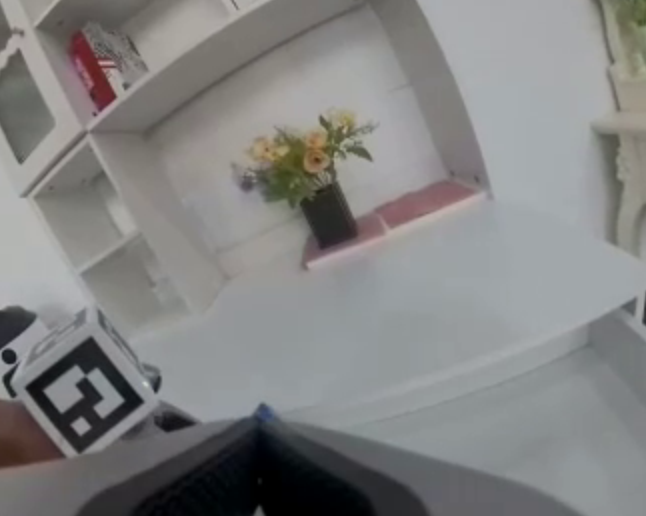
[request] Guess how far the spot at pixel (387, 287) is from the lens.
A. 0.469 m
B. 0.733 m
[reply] A.
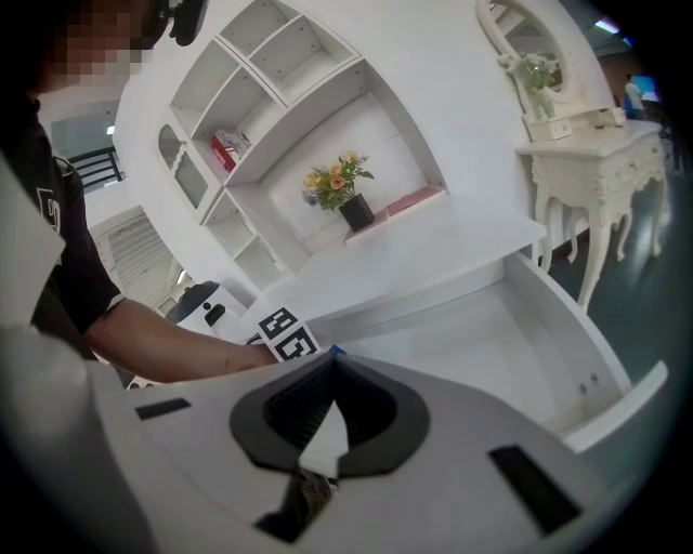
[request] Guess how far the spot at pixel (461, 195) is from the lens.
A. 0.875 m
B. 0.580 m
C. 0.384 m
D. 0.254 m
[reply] C.
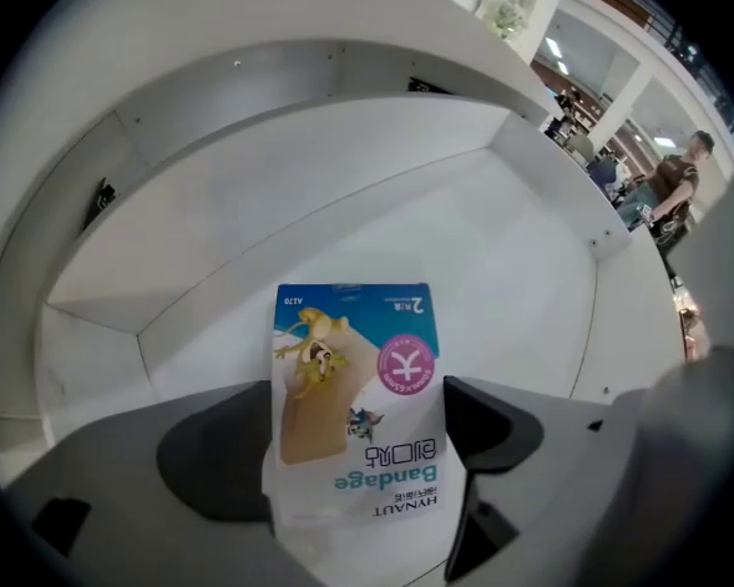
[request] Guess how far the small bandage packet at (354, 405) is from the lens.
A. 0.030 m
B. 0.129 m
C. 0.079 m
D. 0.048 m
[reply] C.
